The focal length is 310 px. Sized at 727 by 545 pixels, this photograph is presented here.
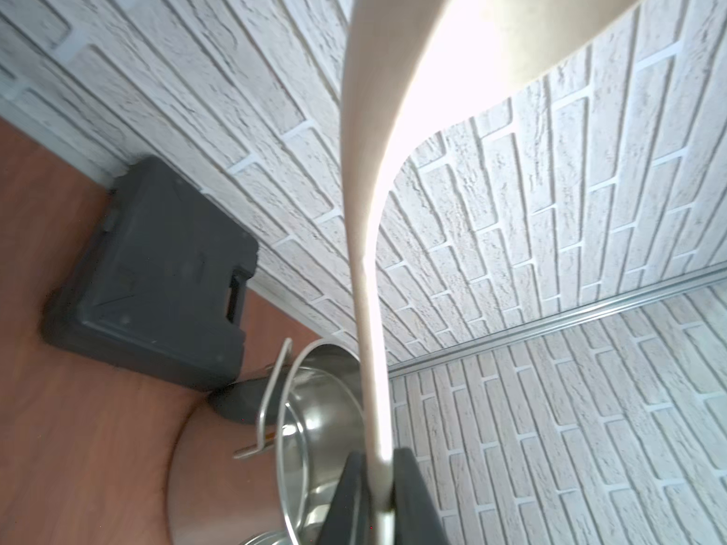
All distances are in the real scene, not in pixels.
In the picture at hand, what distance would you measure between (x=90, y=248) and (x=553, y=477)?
88.9 centimetres

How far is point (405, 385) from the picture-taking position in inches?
36.80

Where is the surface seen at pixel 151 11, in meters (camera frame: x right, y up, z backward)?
(-0.203, 0.236, -0.325)

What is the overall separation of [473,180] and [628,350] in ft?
1.968

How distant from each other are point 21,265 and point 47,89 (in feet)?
0.612

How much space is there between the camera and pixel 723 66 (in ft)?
1.229

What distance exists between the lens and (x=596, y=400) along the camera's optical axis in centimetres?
69.1

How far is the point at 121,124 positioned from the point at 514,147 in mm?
505

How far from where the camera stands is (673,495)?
1.826 ft

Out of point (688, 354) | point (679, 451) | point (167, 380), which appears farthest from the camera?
point (688, 354)

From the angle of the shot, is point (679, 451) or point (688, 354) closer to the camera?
point (679, 451)

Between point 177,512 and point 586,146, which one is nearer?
point 177,512

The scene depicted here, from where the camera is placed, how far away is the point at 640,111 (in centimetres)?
41.0

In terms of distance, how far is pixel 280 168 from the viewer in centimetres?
45.7

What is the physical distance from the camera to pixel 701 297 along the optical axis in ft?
2.252

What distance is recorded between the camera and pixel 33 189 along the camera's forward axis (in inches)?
13.76

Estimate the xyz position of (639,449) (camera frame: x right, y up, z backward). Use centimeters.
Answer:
(57.8, -34.7, -61.2)
